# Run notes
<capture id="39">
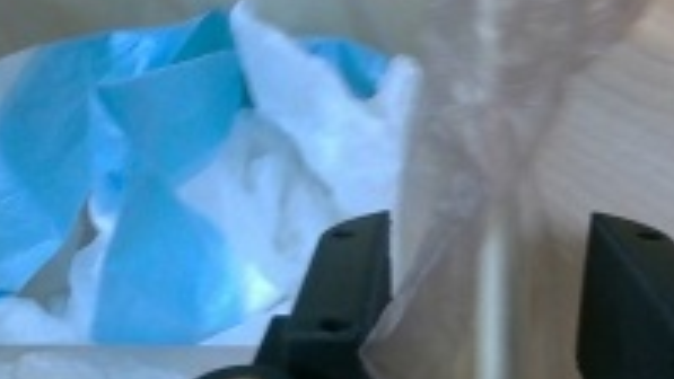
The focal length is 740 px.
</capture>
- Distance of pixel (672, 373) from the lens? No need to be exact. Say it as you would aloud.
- Seven centimetres.
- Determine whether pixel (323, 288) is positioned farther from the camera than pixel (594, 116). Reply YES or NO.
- NO.
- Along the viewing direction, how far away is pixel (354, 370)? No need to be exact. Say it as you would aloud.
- Seven centimetres.
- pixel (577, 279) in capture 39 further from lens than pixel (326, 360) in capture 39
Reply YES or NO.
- YES.
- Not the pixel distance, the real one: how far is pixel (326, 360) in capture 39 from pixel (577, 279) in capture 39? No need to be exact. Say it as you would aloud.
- Sixteen centimetres.
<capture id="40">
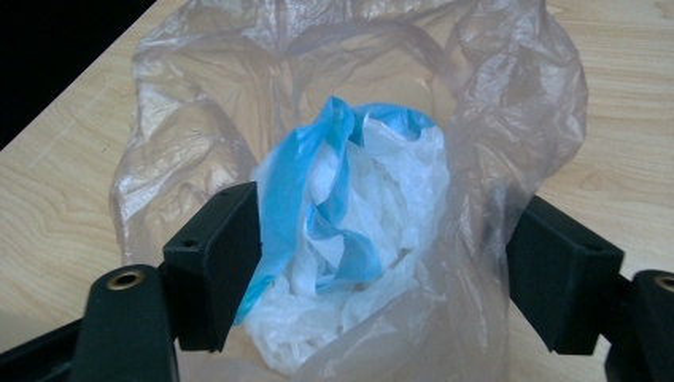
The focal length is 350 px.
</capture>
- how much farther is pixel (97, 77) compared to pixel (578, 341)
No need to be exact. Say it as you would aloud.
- Forty centimetres.
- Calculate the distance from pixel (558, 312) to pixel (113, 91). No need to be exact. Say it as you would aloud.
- Fifty-two centimetres.
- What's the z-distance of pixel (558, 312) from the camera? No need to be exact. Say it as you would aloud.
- Seven centimetres.
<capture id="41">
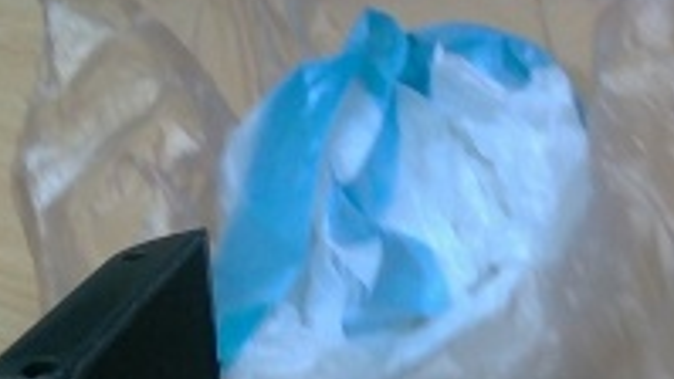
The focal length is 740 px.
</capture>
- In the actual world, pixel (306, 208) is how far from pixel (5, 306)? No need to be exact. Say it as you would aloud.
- Twenty-two centimetres.
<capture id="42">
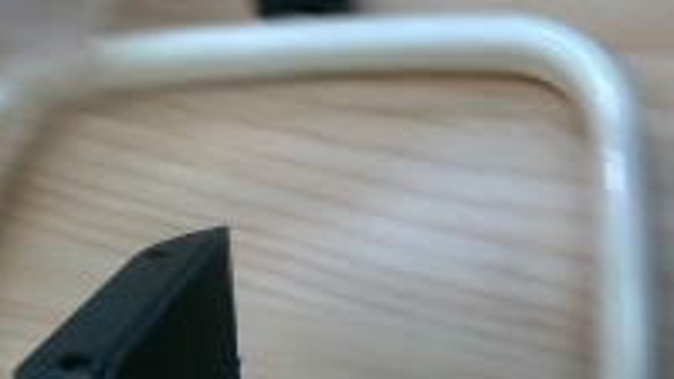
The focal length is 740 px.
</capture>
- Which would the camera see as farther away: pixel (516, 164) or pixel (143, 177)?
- Pixel (143, 177).
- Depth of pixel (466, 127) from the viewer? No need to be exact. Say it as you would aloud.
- Sixteen centimetres.
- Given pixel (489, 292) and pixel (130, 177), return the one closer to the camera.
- Pixel (489, 292).
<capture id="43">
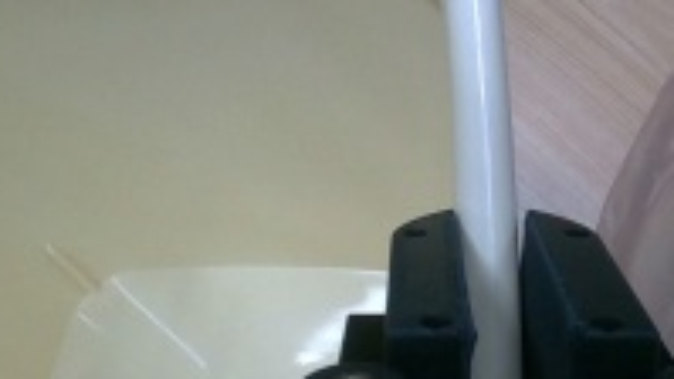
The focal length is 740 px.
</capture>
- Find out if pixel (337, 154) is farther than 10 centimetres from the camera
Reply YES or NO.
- YES.
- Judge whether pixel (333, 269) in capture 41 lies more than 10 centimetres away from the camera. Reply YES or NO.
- YES.
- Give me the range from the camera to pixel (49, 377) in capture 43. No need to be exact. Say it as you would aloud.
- Twenty-seven centimetres.
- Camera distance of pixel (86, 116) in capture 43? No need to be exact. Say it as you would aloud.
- Twenty-two centimetres.
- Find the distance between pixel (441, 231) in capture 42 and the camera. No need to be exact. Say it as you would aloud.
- Fifteen centimetres.
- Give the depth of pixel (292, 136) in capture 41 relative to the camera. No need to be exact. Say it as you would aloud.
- Twenty-one centimetres.
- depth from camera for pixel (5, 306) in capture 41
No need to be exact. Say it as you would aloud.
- Thirty-six centimetres.
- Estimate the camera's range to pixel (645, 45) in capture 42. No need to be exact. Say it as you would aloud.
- Sixteen centimetres.
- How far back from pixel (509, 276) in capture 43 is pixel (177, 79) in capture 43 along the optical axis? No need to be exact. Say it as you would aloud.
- Eleven centimetres.
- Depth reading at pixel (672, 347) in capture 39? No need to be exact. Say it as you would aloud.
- Seven centimetres.
